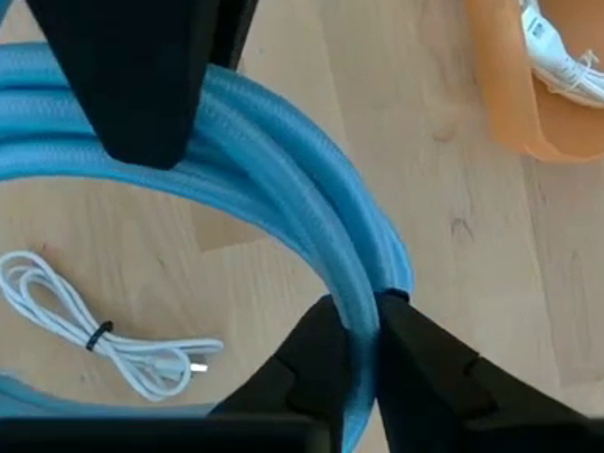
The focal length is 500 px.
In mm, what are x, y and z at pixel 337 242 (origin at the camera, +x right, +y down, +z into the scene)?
(6, 3, 86)

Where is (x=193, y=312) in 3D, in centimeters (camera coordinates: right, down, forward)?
(-6.2, 4.9, 28.6)

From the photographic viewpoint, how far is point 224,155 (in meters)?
0.084

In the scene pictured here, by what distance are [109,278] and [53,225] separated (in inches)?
1.67

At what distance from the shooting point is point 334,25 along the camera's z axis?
27.8 cm

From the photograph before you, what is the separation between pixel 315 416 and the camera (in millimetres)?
58

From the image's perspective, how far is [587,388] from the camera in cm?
29.8

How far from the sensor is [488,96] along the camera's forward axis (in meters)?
0.273

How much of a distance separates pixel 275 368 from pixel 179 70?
0.042 m

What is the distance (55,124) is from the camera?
0.078m

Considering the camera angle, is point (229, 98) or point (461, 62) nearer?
point (229, 98)

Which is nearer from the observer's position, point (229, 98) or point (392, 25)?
point (229, 98)

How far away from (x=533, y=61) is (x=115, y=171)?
237 mm

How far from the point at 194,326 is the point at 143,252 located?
51 millimetres

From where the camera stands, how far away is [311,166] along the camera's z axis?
0.087m

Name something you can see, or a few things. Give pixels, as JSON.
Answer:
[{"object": "light blue cable", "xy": [272, 146]}]

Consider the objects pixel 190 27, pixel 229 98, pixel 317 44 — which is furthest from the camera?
pixel 317 44

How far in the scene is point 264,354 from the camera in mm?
289
